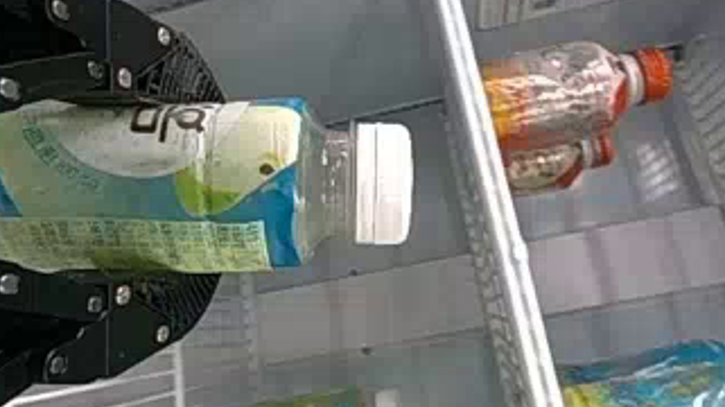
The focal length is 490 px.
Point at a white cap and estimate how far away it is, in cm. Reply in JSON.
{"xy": [382, 139], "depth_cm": 16.0}
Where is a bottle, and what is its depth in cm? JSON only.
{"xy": [184, 188], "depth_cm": 14.1}
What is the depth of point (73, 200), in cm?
14.3
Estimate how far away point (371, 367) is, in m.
0.570
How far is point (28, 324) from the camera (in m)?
0.114
